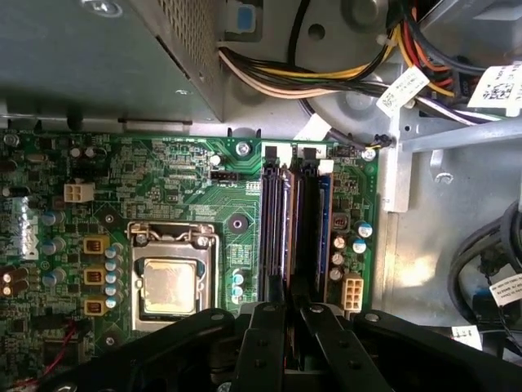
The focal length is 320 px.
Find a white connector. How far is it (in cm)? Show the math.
Location: (352, 289)
Opposite edges: (350, 312), (354, 273)
Size in the image = √((354 - 350)² + (312 - 273)²) = 39 px
Real size ≈ 2.2 cm
Distance = focal length · real size / size in the image = 320 · 2.2 / 39 = 18.1 cm
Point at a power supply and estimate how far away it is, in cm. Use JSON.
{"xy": [107, 49], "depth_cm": 7.6}
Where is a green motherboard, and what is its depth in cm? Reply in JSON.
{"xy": [164, 175], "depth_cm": 18.6}
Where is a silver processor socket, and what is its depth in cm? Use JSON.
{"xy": [167, 286], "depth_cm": 18.7}
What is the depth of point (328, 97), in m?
0.19
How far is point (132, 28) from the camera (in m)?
0.06
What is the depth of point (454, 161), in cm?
20.4
